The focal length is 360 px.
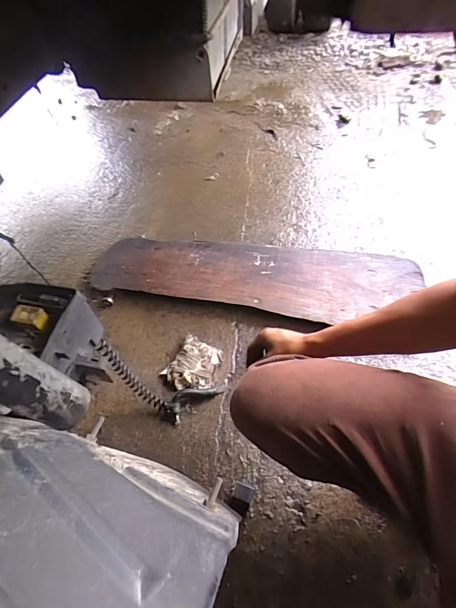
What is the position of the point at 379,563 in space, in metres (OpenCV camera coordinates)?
(0.263, 0.452, 0.628)

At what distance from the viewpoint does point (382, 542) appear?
645mm

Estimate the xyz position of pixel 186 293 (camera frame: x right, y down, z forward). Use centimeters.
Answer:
(-11.5, -2.9, 100.5)

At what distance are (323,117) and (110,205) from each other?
107.6 centimetres

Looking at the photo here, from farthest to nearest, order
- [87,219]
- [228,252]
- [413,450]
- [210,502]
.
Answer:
1. [87,219]
2. [228,252]
3. [413,450]
4. [210,502]

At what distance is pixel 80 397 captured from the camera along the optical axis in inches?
6.24

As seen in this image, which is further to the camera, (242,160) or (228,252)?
(242,160)

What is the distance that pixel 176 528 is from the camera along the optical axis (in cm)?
24.7

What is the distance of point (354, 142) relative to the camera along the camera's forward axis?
1.540 m

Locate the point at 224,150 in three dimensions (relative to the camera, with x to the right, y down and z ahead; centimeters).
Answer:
(-1.8, -69.0, 162.6)

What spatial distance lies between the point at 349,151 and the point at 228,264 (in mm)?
848

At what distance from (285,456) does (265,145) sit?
144.0 cm

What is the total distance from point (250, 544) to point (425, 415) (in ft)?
1.402

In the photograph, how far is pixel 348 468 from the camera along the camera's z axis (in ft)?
1.440

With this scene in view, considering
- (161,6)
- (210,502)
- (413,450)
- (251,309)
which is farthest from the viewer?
(251,309)

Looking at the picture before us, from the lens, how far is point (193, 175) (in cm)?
150.5

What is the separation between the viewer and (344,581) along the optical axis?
61.8cm

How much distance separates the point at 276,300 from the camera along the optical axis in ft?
3.170

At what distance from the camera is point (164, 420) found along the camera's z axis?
820 millimetres

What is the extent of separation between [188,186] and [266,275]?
634 millimetres

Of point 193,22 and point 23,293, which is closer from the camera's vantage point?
point 23,293

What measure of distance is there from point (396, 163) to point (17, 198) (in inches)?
61.94

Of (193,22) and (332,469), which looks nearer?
(332,469)
